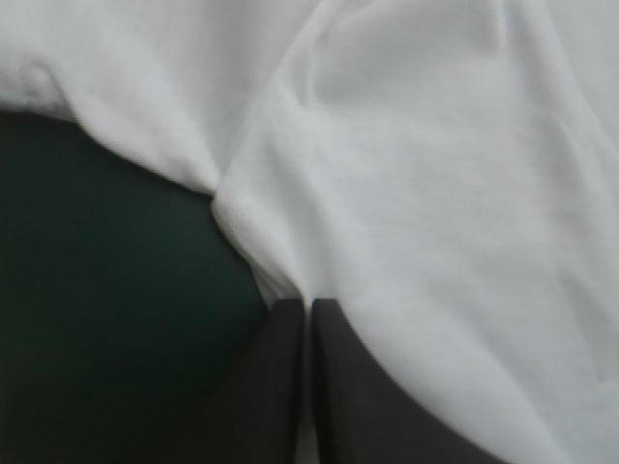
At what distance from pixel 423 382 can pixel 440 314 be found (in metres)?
0.019

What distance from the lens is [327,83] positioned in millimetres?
135

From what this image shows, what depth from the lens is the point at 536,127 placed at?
149 millimetres

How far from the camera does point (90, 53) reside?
11.9cm

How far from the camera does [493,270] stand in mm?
140

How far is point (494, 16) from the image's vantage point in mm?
150

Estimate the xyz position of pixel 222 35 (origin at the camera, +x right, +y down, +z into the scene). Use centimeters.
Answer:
(-2.2, -4.7, 13.0)

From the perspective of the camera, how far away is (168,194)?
121mm

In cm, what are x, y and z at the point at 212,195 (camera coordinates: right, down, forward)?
(-2.4, -0.3, 12.4)

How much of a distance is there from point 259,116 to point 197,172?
22mm

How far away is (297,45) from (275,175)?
3.7 cm

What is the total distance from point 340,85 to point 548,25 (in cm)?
7.4

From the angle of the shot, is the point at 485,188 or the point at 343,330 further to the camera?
the point at 485,188

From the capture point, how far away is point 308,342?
11.7 centimetres

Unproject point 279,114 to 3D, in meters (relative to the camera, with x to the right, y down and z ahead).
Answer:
(-0.007, -0.025, 0.126)

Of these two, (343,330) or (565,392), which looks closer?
(343,330)

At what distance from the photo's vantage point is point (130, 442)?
114 millimetres

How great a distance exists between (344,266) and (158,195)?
0.051m

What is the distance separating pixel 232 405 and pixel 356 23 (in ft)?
0.350

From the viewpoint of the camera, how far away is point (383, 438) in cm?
6.4

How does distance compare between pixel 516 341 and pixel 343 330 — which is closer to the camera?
pixel 343 330
